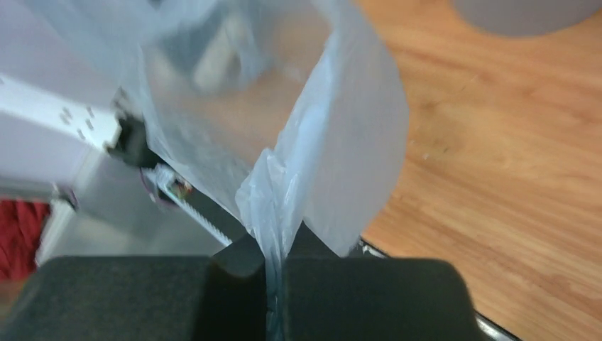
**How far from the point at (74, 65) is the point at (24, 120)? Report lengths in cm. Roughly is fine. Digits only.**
15

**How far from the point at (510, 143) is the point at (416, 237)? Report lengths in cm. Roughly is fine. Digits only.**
16

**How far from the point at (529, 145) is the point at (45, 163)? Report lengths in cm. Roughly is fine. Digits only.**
91

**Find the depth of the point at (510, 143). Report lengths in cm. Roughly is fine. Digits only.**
36

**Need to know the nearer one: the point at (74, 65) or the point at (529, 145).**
point at (529, 145)

